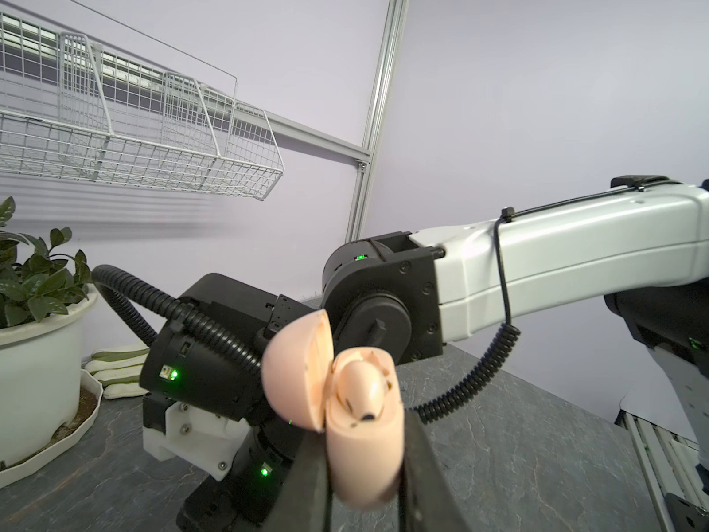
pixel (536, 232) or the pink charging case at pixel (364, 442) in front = The pink charging case at pixel (364, 442)
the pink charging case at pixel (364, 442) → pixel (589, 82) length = 810 mm
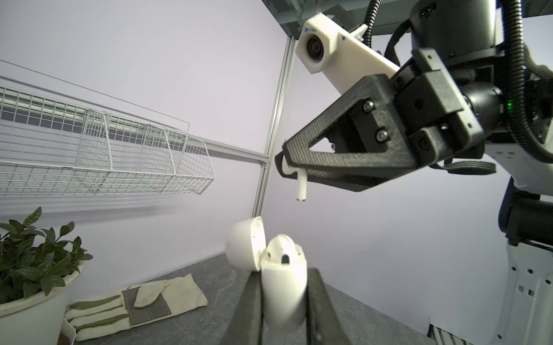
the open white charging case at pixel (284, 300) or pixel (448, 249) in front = The open white charging case at pixel (284, 300)
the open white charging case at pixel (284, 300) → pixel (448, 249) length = 786 mm
